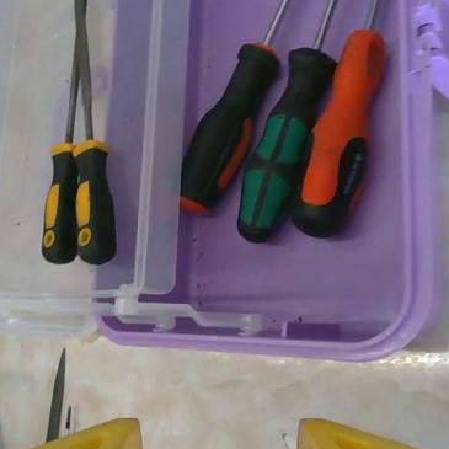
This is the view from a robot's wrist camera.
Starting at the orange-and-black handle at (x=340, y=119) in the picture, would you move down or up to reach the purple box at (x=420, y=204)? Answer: Down.
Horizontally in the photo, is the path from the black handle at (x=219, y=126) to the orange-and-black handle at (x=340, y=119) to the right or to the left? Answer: Right.
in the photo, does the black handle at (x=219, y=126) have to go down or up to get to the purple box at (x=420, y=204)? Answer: Down.
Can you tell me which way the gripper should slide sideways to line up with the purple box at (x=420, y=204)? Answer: Right.
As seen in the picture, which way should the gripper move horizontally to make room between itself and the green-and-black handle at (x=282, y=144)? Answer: Left.
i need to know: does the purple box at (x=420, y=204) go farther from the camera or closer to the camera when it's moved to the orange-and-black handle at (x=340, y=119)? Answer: Farther.
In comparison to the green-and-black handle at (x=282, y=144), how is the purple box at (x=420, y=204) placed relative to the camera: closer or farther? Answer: Closer.
